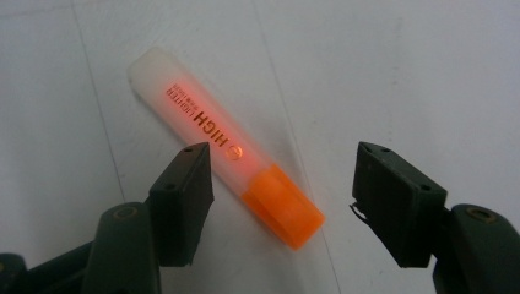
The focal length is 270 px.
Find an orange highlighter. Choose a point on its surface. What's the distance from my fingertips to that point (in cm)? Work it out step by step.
Where the fingertips would meet: at (280, 162), depth ≈ 11.2 cm
Orange highlighter: at (164, 85), depth ≈ 12.9 cm
Ahead = object depth − fingertip depth = 12.9 − 11.2 = 1.7 cm
Right of the fingertips ≈ -5.5 cm
Down from the fingertips ≈ -3.6 cm
Total distance = √(ahead² + right² + down²) = √(1.7² + (-5.5)² + (-3.6)²) = 6.8 cm
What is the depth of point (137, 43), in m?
0.140
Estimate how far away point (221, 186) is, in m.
0.142
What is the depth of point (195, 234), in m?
0.079
